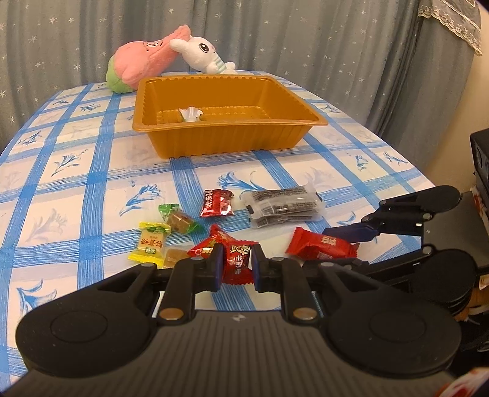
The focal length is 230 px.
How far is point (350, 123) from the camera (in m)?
0.499
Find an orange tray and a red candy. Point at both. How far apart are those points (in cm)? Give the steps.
Orange tray: pixel (248, 112), depth ≈ 43.9 cm
Red candy: pixel (218, 199), depth ≈ 23.3 cm
Gap across the image ≈ 17.4 cm
Depth gap = 43.9 − 23.3 = 20.6 cm
Total distance = √(gap across the image² + depth gap²) = √(17.4² + 20.6²) = 27.0 cm
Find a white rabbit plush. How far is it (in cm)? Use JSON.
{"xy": [197, 51], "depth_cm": 45.9}
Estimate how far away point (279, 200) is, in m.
0.231
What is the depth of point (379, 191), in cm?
30.5
